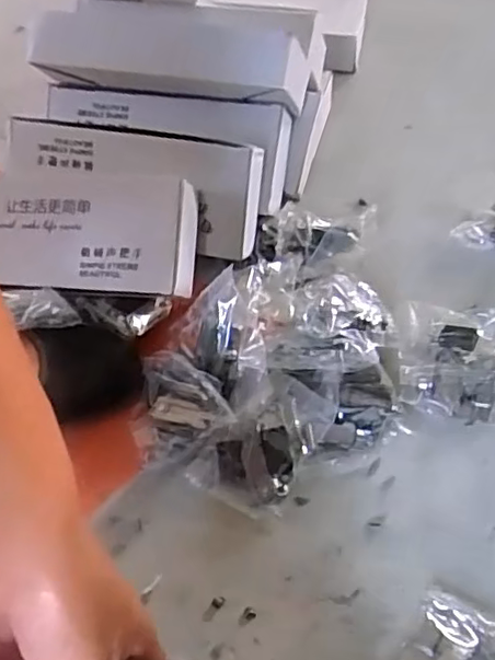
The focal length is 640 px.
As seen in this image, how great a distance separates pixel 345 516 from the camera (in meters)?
0.45

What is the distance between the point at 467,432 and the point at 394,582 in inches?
5.06

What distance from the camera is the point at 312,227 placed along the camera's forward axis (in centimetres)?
58.8

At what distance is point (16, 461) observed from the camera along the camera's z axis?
0.24 metres

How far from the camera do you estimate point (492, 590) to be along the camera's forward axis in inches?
16.43

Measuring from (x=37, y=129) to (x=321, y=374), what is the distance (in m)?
0.32

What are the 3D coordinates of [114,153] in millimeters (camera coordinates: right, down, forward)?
(-111, -146, 549)

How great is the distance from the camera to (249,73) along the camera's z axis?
1.667 ft

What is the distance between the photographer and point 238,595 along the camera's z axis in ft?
1.39

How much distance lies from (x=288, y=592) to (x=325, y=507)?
0.217 feet

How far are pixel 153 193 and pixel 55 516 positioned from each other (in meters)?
0.31

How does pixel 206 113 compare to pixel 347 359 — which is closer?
pixel 347 359

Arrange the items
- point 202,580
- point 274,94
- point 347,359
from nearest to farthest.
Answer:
point 202,580, point 347,359, point 274,94

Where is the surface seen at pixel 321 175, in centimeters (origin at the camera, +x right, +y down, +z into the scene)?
(7.4, -15.4, 66.4)

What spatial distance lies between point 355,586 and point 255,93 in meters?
0.39

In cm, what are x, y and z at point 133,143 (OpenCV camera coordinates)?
(-9.4, -15.1, 54.0)

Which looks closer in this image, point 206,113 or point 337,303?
point 337,303

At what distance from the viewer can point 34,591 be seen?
23.7cm

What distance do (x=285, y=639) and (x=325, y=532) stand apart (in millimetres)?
78

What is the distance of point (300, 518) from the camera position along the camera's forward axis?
0.45 m

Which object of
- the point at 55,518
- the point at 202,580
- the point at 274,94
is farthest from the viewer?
the point at 274,94

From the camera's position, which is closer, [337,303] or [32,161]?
[337,303]

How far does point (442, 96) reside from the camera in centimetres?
70.8
